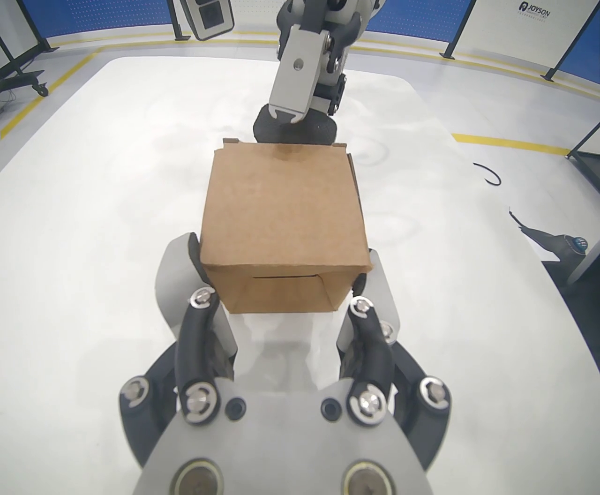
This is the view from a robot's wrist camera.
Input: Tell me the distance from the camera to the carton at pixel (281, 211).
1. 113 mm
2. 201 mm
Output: 1
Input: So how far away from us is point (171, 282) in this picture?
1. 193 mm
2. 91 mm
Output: 2
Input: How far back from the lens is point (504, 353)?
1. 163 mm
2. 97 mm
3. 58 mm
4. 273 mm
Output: 1
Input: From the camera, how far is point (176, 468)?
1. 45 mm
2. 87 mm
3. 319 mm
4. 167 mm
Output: 1
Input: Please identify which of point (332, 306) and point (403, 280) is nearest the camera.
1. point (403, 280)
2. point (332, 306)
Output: 2
